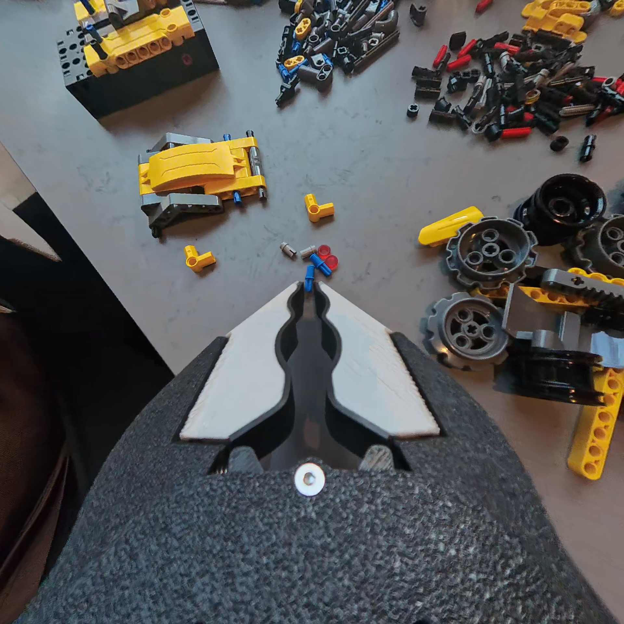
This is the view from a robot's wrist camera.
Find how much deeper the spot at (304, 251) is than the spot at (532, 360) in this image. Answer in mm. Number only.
43
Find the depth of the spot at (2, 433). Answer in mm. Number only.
208
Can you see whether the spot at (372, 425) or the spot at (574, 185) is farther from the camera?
spot at (574, 185)
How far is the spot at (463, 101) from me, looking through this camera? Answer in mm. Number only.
176
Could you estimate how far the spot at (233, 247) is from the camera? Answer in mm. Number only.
167
